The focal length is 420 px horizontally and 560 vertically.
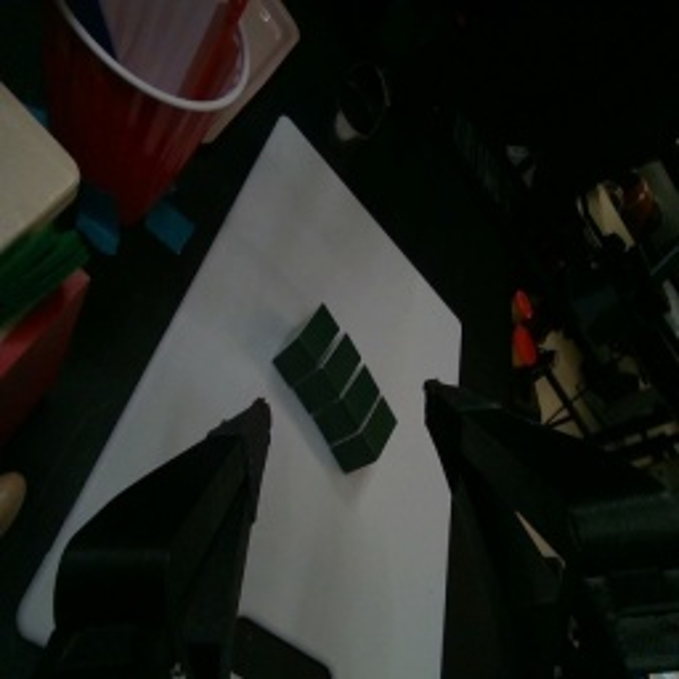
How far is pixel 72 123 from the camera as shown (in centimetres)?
19.9

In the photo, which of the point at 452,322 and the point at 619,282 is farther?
the point at 619,282

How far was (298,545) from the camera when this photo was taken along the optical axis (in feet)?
0.898

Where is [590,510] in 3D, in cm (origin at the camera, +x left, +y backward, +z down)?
(-4.4, -7.2, 2.2)

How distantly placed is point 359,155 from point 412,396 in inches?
8.61

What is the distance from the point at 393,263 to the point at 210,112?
274 mm

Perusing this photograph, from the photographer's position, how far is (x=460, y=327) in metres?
0.493

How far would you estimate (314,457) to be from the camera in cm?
30.2

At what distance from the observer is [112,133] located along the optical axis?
196mm

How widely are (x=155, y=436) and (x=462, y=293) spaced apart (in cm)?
40.7

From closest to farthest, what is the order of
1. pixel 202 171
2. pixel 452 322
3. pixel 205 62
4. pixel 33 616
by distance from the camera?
1. pixel 33 616
2. pixel 205 62
3. pixel 202 171
4. pixel 452 322

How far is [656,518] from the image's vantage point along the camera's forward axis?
0.072m

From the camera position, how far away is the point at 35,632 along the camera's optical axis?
181mm

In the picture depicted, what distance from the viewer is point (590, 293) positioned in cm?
79.8

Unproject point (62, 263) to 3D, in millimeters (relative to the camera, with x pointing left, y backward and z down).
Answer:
(87, -128, -18)

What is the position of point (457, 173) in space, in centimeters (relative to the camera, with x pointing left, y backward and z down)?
(-18.0, -63.9, -19.6)

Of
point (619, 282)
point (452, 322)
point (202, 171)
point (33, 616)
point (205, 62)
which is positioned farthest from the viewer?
point (619, 282)

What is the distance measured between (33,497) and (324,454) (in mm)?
175

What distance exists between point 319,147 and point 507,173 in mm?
516

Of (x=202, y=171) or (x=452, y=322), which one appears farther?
(x=452, y=322)

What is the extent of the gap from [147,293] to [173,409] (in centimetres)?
6.0

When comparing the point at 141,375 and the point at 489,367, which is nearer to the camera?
the point at 141,375

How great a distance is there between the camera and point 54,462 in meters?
0.205
